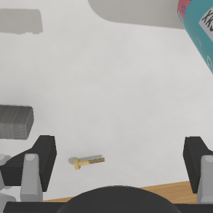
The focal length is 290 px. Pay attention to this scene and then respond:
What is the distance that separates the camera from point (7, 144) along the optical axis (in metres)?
0.394

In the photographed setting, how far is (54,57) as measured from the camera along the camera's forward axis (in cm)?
31.7

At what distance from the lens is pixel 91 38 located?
11.94 inches

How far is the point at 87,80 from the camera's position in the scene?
334mm

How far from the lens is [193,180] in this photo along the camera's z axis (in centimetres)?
14.5

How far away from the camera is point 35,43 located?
308mm

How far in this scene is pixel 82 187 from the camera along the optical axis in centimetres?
44.4

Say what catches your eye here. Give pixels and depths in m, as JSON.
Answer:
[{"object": "bolt", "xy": [80, 163], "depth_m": 0.401}, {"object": "plug", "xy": [9, 122], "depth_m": 0.328}]

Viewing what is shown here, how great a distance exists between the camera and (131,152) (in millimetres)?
400
